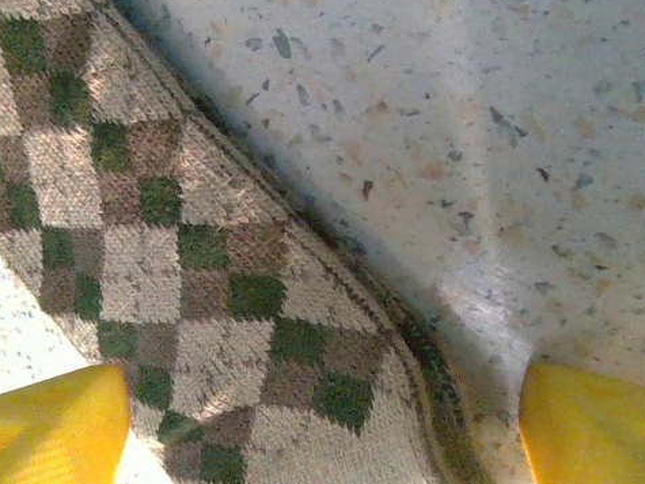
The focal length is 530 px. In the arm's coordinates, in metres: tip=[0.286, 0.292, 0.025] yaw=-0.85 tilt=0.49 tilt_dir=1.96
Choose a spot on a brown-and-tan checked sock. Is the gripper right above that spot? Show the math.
Brown-and-tan checked sock: pixel (293, 393)
Where the gripper would land: (339, 371)
Gap right in the image: about -0.009 m
Gap up in the image: about -0.009 m
Image right, in the arm's axes = (cos(yaw), sin(yaw)) = (cos(-0.85), sin(-0.85)) = (0.660, -0.751)
Image up, in the arm's axes = (-sin(yaw), cos(yaw)) = (0.751, 0.660)
Move = gap right * image right + gap up * image up = -0.009 * (0.660, -0.751) + (-0.009) * (0.751, 0.660) = (-0.013, 0.001) m
Goal = tip + move = (0.286, 0.292) + (-0.013, 0.001) = (0.273, 0.293) m
Length of the move = sqrt((-0.013)^2 + 0.001^2) = 0.013 m
Lined up (within 0.02 m)? 0.013 < 0.02, so yes
